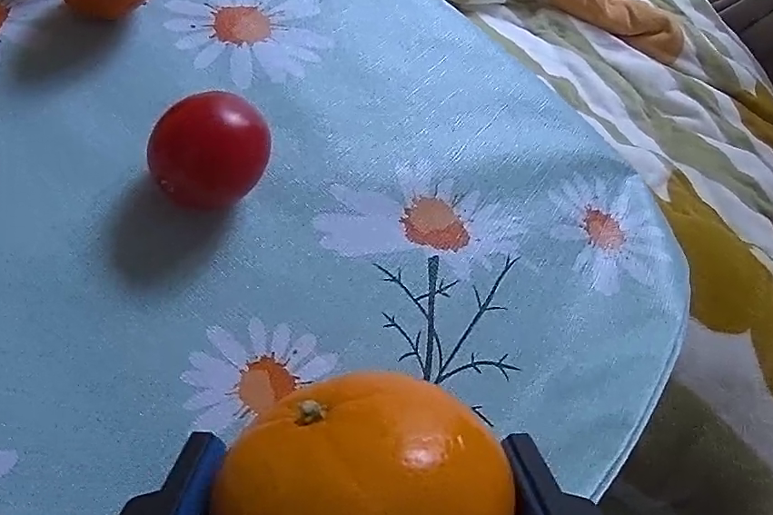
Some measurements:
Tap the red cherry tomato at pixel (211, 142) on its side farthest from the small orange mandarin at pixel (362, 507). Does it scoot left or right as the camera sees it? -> Right
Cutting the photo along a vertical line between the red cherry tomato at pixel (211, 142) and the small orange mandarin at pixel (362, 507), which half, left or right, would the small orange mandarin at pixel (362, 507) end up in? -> Right
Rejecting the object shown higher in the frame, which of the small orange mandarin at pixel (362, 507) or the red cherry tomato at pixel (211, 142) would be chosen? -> The small orange mandarin
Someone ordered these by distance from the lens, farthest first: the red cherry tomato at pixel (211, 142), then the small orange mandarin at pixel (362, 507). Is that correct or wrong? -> Correct
